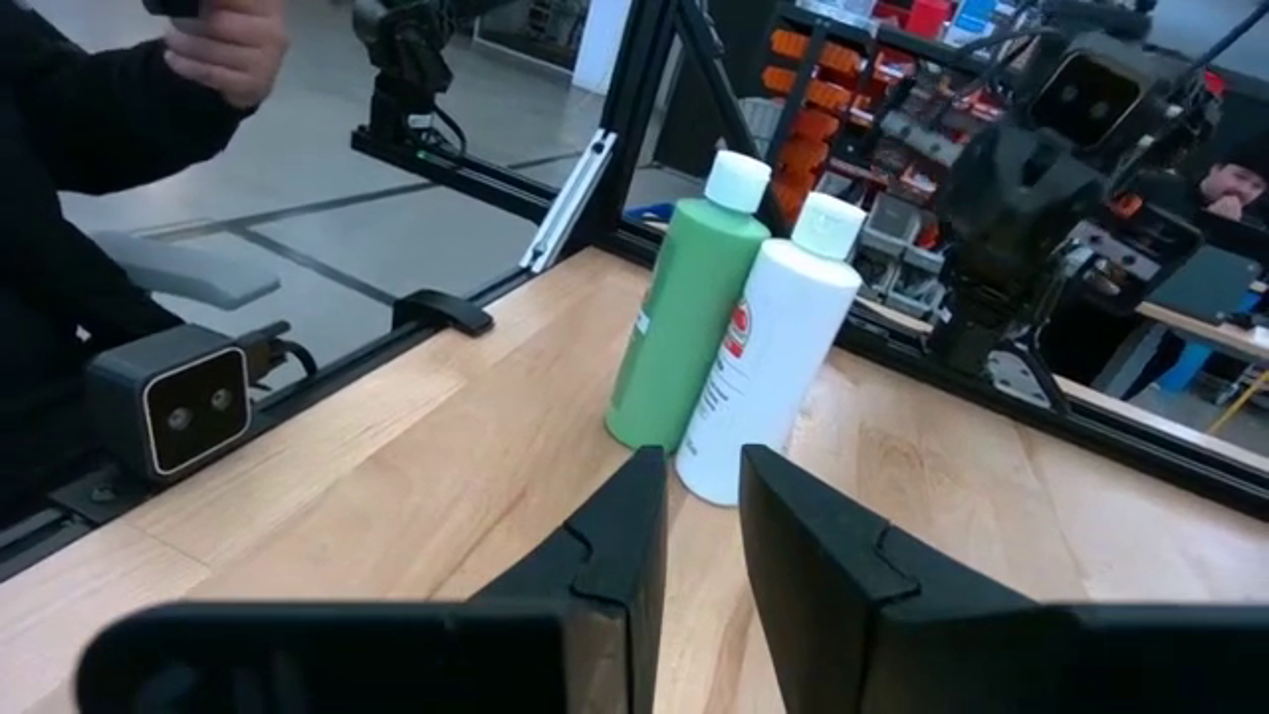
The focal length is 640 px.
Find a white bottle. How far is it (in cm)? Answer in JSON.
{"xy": [804, 284], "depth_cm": 27.9}
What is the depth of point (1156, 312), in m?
1.785
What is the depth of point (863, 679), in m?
0.060
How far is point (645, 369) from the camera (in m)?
0.344
